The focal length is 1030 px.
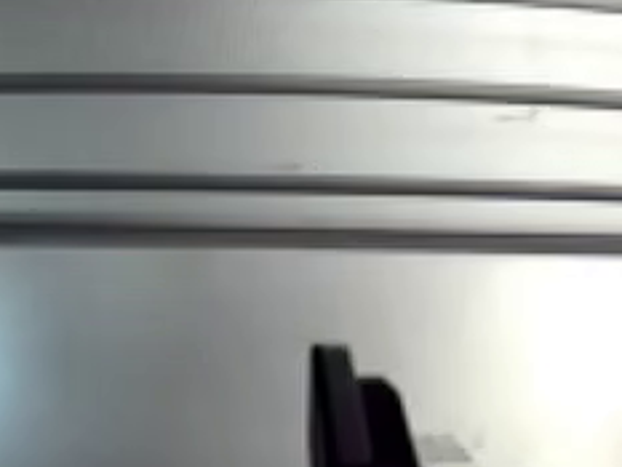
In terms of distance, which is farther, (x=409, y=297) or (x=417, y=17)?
(x=409, y=297)

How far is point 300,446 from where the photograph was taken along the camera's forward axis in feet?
1.823

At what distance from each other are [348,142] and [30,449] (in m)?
0.240

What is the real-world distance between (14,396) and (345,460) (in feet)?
1.421

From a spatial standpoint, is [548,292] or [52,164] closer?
[52,164]

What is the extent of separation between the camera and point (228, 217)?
517 millimetres

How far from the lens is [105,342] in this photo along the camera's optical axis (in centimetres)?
52.5

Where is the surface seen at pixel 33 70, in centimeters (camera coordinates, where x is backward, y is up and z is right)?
(-48.3, 8.0, -13.5)

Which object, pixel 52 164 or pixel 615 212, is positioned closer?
pixel 52 164

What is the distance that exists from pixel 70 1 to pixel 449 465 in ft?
1.052

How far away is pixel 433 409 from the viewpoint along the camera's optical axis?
0.552m

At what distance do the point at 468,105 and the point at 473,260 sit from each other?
0.263 ft

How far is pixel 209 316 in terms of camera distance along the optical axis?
1.721 ft

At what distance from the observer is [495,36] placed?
19.53 inches

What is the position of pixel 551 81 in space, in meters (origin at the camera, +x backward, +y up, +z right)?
(-0.506, 0.077, 0.122)

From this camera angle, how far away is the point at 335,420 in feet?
0.462

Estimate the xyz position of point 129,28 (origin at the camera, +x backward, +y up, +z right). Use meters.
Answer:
(-0.481, 0.099, -0.086)

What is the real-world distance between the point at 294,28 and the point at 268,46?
16mm

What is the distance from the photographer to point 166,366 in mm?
532

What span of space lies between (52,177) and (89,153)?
24 millimetres

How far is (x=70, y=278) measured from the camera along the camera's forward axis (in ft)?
1.677
